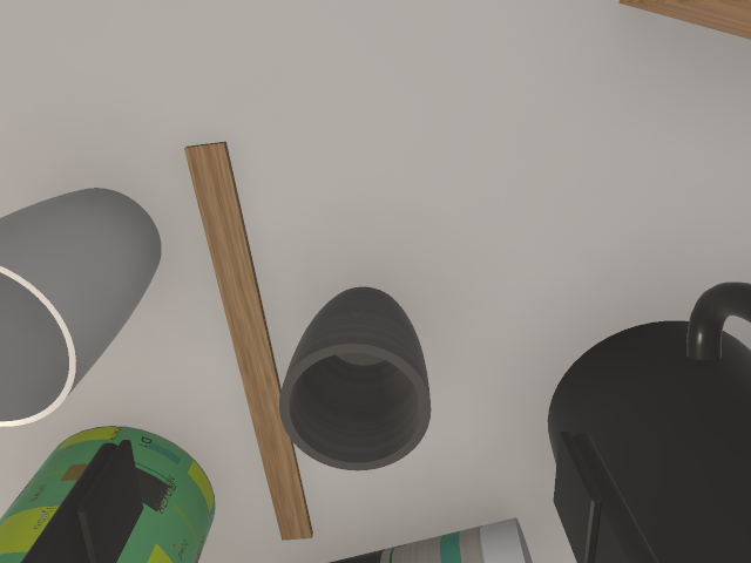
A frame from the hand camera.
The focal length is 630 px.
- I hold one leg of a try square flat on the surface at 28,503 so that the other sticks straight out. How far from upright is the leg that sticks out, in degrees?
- 90 degrees
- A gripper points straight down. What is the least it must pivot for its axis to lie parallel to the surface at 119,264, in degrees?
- 3 degrees
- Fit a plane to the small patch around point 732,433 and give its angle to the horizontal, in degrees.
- 89 degrees
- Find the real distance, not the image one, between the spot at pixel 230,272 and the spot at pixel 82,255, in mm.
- 61 mm
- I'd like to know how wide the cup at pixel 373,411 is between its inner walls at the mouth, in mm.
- 39 mm
